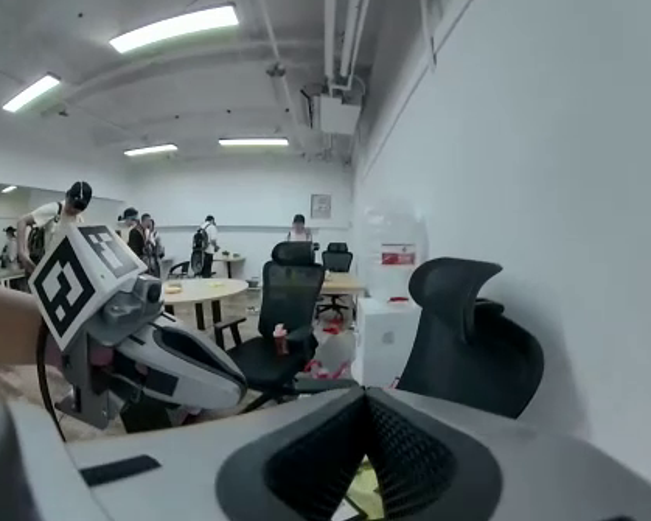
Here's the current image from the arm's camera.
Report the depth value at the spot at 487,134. 59.7 centimetres.
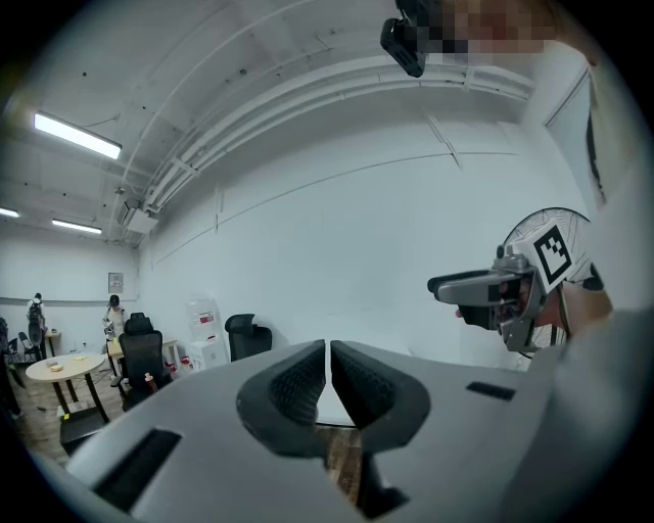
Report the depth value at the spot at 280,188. 137.1 centimetres.
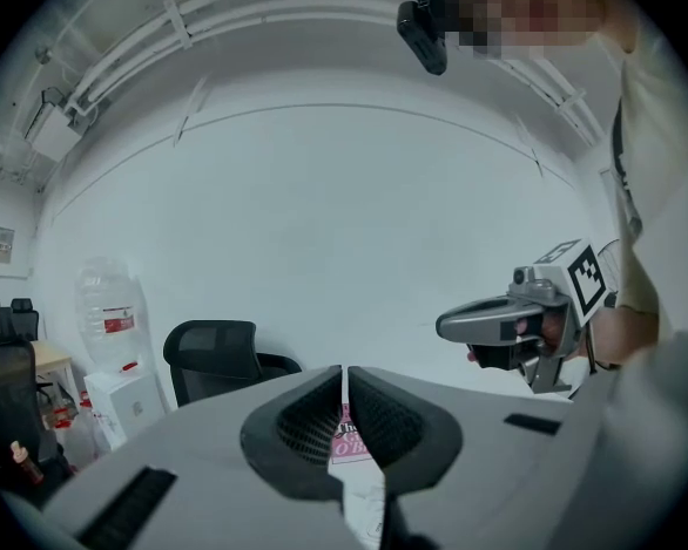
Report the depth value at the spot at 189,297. 61.9 centimetres.
